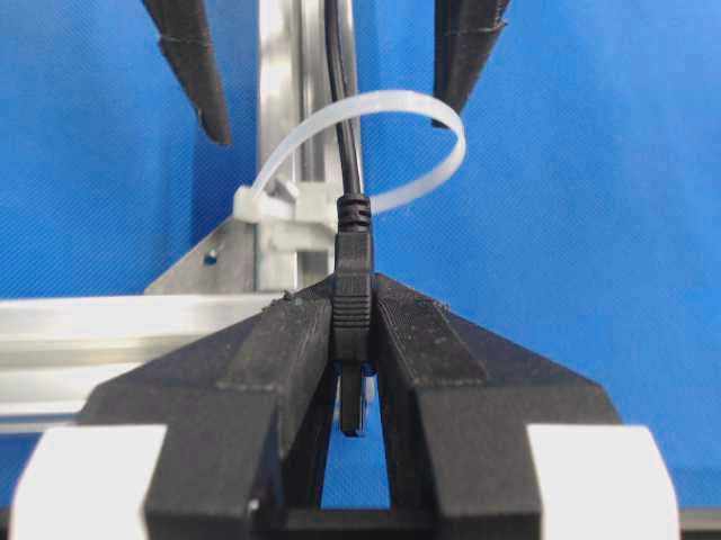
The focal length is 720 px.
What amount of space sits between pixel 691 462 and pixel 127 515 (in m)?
0.182

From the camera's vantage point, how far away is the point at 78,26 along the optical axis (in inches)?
9.79

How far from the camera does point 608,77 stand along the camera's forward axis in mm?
253

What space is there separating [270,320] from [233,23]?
0.570 feet

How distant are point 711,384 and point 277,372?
17.1 centimetres

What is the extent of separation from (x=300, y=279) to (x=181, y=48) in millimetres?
65

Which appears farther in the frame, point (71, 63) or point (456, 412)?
point (71, 63)

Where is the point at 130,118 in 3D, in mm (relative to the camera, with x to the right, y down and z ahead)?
(-71, -48, 235)

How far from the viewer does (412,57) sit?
25.1cm

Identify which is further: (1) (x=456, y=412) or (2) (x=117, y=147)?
(2) (x=117, y=147)

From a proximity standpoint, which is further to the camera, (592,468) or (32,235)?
(32,235)

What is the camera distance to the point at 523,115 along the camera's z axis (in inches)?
9.60

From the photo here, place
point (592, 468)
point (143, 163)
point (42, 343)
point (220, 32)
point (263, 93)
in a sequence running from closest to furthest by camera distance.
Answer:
point (592, 468)
point (42, 343)
point (263, 93)
point (143, 163)
point (220, 32)

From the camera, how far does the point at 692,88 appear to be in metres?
0.253

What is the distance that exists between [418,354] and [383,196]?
94mm

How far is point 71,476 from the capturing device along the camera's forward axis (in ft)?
0.213

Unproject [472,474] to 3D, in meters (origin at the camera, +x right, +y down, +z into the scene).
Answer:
(0.011, 0.019, 0.065)

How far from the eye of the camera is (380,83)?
245 mm

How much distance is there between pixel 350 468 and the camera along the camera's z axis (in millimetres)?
193

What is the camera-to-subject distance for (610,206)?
232 mm

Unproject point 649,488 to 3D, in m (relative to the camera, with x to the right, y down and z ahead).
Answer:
(0.026, 0.020, 0.062)

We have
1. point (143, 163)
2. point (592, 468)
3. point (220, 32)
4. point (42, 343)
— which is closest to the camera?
point (592, 468)

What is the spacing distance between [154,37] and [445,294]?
5.28 inches
